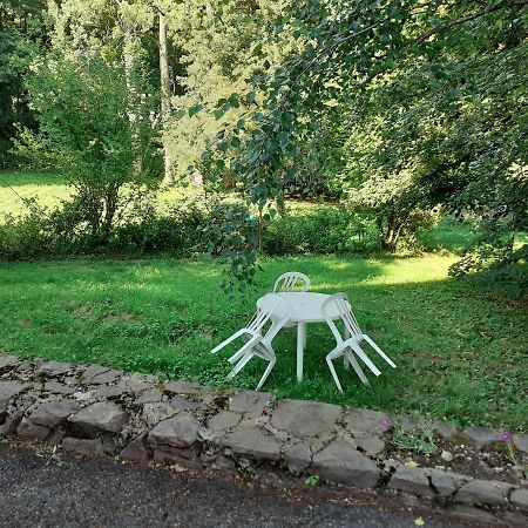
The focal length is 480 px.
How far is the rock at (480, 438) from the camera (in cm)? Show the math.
Endpoints: (464, 434), (503, 434)
Physical size ≈ 23.4 cm
Size in the image = 503 - 464 = 39 px
Distance from the camera = focal length * physical size / size in the image = 480 * 23.4 / 39 = 288.0 cm
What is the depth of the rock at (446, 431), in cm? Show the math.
Endpoints: (432, 422), (457, 435)
Physical size ≈ 17.1 cm
Size in the image = sqrt((457 - 432)^2 + (435 - 422)^2) = 28 px
Distance from the camera = focal length * physical size / size in the image = 480 * 17.1 / 28 = 293.1 cm
